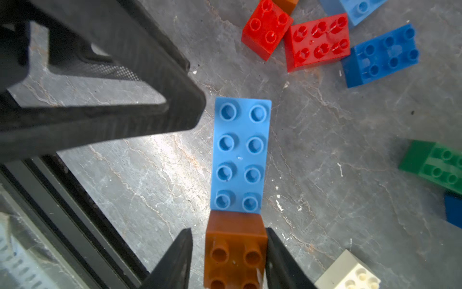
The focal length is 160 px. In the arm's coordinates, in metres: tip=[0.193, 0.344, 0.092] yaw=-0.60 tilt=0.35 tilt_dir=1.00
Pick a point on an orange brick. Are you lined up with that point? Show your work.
Orange brick: at (236, 238)
Going straight down, the gripper lands at: (227, 236)
Error right in the picture ≈ 0.004 m
Error up in the picture ≈ 0.010 m
Picture right, in the arm's axes = (cos(yaw), sin(yaw)) = (cos(-0.60), sin(-0.60)) = (0.825, -0.565)
Picture up, in the arm's axes = (-sin(yaw), cos(yaw)) = (0.565, 0.825)
Move = error right × picture right + error up × picture up = 0.004 × (0.825, -0.565) + 0.010 × (0.565, 0.825) = (0.009, 0.006) m
Goal = tip + move = (0.193, 0.344) + (0.009, 0.006) = (0.202, 0.350) m
Length of the move = √(0.009² + 0.006²) = 0.011 m
Lined up (within 0.02 m)? 0.011 < 0.02, so yes
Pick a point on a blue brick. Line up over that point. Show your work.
Blue brick: at (241, 124)
Going straight down, the gripper lands at: (227, 236)
Error right in the picture ≈ 0.007 m
Error up in the picture ≈ 0.062 m
Picture right, in the arm's axes = (cos(yaw), sin(yaw)) = (cos(-0.60), sin(-0.60)) = (0.825, -0.565)
Picture up, in the arm's axes = (-sin(yaw), cos(yaw)) = (0.565, 0.825)
Move = error right × picture right + error up × picture up = 0.007 × (0.825, -0.565) + 0.062 × (0.565, 0.825) = (0.041, 0.047) m
Goal = tip + move = (0.193, 0.344) + (0.041, 0.047) = (0.234, 0.391) m
Length of the move = √(0.041² + 0.047²) = 0.062 m
Lined up before the move (within 0.02 m)? 0.062 ≥ 0.02, so no
